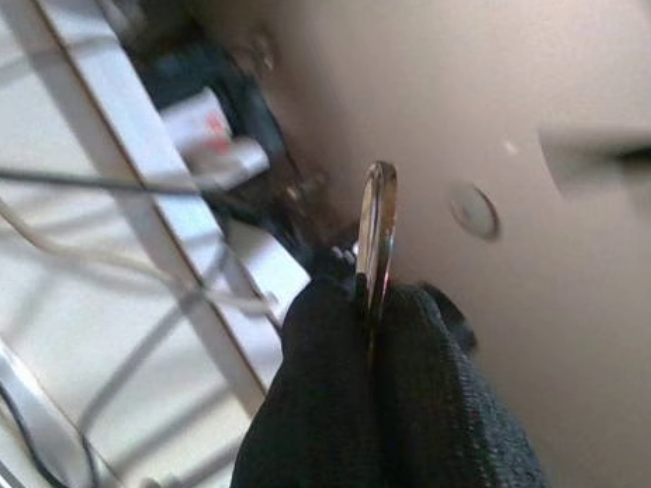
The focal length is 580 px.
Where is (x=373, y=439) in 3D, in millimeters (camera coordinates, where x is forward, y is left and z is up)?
(62, -5, -22)

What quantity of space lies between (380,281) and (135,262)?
1.425ft

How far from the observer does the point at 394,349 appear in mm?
77

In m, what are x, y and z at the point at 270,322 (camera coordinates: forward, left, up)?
(0.512, 0.050, -0.073)

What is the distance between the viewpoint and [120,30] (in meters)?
0.422

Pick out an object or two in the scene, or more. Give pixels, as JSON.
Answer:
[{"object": "spoon handle", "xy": [376, 232]}]

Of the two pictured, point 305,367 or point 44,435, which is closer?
point 305,367

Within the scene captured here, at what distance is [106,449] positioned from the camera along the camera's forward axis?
1.708 ft

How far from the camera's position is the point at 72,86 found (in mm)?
431

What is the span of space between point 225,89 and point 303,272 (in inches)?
7.37

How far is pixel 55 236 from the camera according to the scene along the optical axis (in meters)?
0.452

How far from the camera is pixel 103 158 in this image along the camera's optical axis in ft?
1.483

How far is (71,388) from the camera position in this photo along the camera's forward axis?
49.1 cm

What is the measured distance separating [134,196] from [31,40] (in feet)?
0.444

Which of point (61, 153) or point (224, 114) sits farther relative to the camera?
point (224, 114)

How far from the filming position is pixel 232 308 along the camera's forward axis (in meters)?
0.505

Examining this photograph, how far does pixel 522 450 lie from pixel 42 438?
1.657 ft
